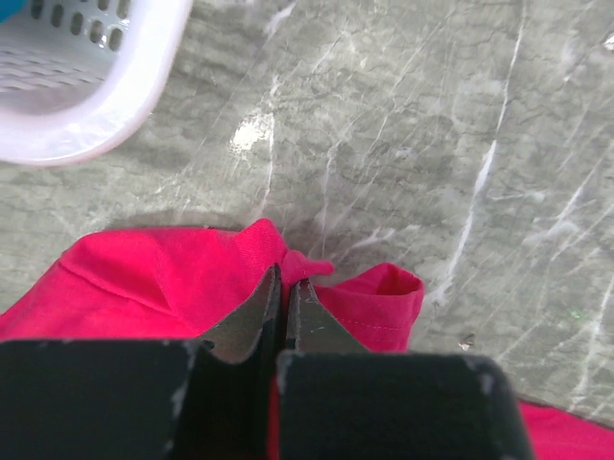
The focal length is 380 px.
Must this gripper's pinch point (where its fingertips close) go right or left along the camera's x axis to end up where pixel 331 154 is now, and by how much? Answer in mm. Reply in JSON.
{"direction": "right", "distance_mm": 21}

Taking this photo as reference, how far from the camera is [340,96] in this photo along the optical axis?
0.206 m

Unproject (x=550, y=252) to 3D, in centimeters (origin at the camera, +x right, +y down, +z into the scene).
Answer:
(15.4, 1.3, 23.4)

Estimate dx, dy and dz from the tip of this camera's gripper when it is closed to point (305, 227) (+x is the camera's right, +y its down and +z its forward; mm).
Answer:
(6, -21, 70)

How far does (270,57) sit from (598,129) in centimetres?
19.7

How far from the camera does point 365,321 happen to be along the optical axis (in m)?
0.178

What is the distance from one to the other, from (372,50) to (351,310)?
5.46 inches

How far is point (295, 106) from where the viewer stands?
0.675ft

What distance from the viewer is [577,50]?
210 mm

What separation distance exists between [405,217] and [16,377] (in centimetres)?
21.0

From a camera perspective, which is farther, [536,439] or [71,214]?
[536,439]

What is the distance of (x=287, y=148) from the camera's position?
0.689 feet

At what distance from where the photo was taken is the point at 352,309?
0.578 ft

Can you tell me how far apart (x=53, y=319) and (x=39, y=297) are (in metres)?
0.014

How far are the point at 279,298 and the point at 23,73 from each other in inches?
4.95

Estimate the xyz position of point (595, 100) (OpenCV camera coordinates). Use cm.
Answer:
(16.9, -7.7, 21.7)

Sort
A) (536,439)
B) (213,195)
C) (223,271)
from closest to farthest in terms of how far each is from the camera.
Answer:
(223,271) < (213,195) < (536,439)

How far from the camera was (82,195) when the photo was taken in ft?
0.679

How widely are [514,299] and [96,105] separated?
248 mm

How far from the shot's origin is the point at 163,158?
8.12 inches

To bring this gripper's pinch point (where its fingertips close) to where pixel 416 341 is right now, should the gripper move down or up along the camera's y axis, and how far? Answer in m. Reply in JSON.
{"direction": "down", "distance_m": 0.052}

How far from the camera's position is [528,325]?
0.798 ft

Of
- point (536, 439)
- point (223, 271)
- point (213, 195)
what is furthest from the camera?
point (536, 439)

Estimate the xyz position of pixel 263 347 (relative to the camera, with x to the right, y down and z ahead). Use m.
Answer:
(-0.009, 0.024, 0.077)

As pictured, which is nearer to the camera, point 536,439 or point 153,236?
point 153,236

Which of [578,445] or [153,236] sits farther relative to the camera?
[578,445]

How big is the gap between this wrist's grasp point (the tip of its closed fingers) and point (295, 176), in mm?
81
